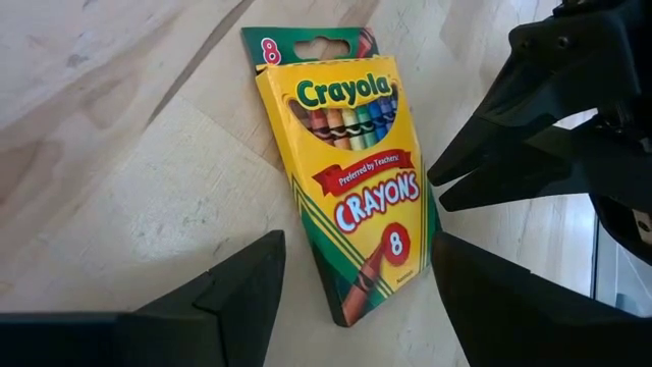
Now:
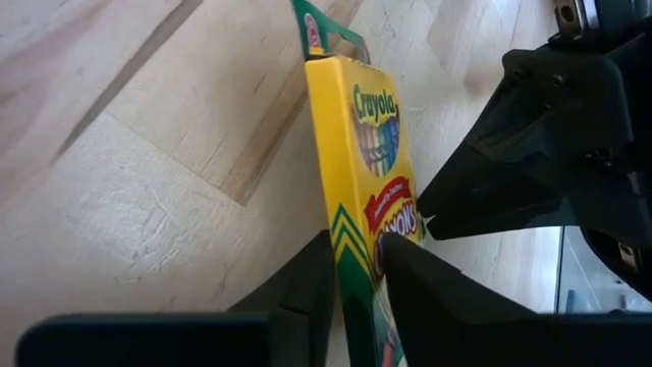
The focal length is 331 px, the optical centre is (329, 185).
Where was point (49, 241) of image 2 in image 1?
[142, 186]
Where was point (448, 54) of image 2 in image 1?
[462, 47]
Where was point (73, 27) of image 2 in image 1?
[157, 32]
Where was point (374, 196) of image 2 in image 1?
moved
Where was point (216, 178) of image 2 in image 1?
[259, 147]
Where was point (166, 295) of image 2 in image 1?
[223, 235]
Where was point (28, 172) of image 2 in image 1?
[129, 136]
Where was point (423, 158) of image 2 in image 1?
[439, 140]
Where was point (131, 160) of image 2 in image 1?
[196, 130]
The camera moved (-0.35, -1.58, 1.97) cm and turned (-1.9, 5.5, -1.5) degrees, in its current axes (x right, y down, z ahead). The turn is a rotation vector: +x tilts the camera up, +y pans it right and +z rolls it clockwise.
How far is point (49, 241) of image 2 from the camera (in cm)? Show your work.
Same point in image 1: (142, 186)
Lens distortion: small
Without the rotation = (142, 186) rotated by (1.9, -5.5, 1.5) degrees = (98, 169)
Shift in y = 169 - 241 = -72 px
Pixels from centre = 169 - 185 = -16 px
Depth = (focal length * move down - pixels from centre * move ahead) / shift = (331 * (-1.58) - (-16) * 1.97) / (-72) = (-522.98 - (-31.52)) / (-72) = -491.46 / (-72) = 6.8 cm
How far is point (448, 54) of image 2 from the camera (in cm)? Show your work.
Same point in image 1: (462, 47)
Lens distortion: small
Without the rotation = (462, 47) rotated by (1.9, -5.5, 1.5) degrees = (432, 42)
Shift in x = 432 - 448 = -16 px
Pixels from centre = 432 - 329 = 103 px
Depth = (focal length * move right - pixels from centre * move ahead) / shift = (331 * (-0.35) - 103 * 1.97) / (-16) = (-115.85 - 202.91) / (-16) = -318.76 / (-16) = 19.9 cm
